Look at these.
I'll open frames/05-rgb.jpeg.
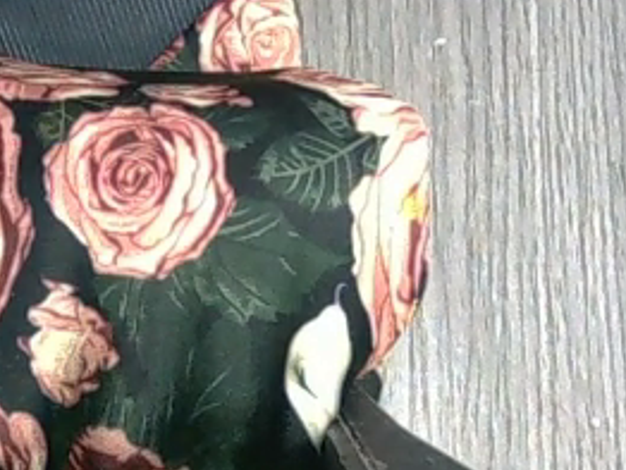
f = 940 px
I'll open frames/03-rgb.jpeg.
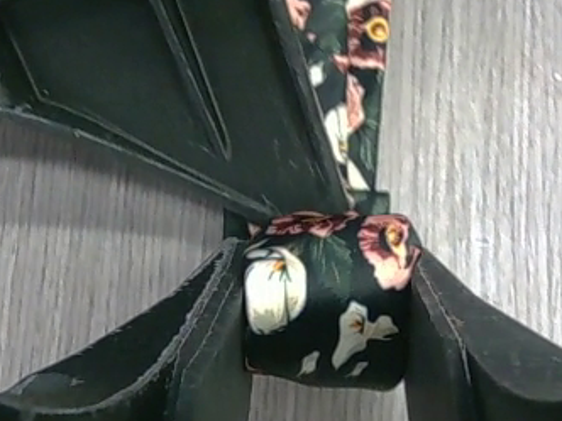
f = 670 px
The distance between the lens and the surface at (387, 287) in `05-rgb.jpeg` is 4.8 inches.
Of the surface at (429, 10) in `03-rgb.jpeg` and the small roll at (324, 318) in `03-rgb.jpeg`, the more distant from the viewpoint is the surface at (429, 10) in `03-rgb.jpeg`.
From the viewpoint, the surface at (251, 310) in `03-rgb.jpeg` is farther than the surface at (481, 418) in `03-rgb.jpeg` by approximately 2.4 inches.
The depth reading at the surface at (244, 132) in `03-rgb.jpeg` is 5.9 inches.
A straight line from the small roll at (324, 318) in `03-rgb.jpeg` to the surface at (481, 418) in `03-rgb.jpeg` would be 2.4 inches long.
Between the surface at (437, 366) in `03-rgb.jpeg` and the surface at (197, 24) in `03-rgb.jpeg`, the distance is 3.4 inches.
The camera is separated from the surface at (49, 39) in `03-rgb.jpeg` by 5.4 inches.
